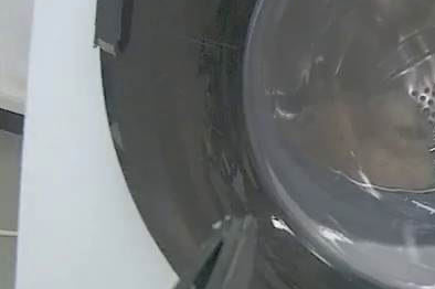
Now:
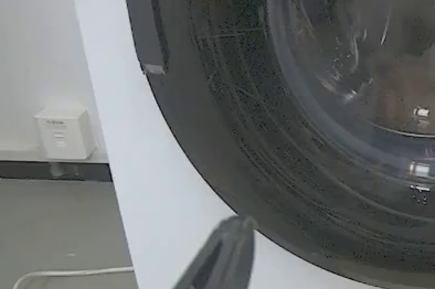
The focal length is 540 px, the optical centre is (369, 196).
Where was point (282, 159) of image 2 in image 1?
[219, 175]
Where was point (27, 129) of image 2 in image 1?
out of view
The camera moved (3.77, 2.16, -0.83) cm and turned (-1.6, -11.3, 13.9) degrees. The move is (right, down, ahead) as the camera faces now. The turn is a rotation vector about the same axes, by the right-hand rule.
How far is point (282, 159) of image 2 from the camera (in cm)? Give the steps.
Match in image 1: (219, 175)
Lens distortion: small
Without the rotation = (219, 175) rotated by (1.6, 11.3, -13.9) degrees = (326, 184)
Parallax in x = 326 - 282 = 44 px
Pixels from centre = 326 - 369 = -43 px
Depth = (focal length × move right - pixels from centre × move ahead) / parallax = (540 × 3.77 - (-43) × (-0.83)) / 44 = (2035.8 - 35.69) / 44 = 2000.11 / 44 = 45.5 cm
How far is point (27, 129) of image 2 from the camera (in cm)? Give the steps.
Match in image 1: out of view, so can't triangulate
Depth ≈ 111.8 cm
